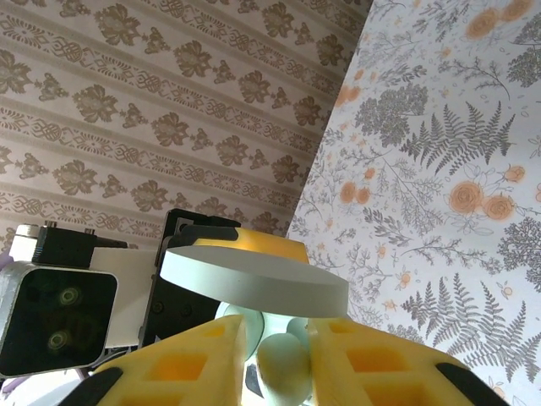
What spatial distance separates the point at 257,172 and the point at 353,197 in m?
0.257

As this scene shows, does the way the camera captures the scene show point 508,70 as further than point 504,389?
Yes

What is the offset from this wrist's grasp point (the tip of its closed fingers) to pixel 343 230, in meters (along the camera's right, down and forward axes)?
(0.122, 0.013, 0.484)

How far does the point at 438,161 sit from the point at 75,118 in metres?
0.601

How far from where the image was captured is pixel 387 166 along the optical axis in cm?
52.4

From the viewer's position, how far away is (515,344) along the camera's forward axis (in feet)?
1.051

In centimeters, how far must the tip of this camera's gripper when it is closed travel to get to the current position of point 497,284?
35.1

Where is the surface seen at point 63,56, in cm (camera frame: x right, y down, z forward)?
(-35.4, -24.8, 55.3)

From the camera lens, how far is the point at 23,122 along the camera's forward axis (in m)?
0.556

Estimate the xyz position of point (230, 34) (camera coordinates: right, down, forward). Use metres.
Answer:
(-0.084, -0.332, 0.646)

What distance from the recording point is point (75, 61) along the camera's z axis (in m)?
0.561

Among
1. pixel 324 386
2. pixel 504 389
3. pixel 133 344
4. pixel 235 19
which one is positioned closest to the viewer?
pixel 324 386

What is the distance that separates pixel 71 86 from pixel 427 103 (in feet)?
1.931

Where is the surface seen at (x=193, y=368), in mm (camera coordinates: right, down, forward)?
(-17, 36, 72)

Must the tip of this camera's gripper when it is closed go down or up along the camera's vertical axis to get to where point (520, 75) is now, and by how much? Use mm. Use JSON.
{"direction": "up", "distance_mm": 183}

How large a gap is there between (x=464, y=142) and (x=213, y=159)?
469 mm

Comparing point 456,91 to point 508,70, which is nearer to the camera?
point 508,70

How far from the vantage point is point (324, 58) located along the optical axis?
2.420 feet

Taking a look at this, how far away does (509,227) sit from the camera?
1.147ft

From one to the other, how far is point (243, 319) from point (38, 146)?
645 millimetres

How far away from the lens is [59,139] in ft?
1.916

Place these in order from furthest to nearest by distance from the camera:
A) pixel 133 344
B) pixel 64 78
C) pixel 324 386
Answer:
pixel 64 78 > pixel 133 344 > pixel 324 386

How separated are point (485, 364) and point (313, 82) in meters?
0.610

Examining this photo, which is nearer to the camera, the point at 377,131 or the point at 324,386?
the point at 324,386

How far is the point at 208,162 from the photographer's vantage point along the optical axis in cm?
70.2

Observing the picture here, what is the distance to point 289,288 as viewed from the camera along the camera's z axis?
7.5 centimetres

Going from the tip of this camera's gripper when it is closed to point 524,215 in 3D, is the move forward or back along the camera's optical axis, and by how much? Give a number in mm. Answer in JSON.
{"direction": "forward", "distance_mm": 247}
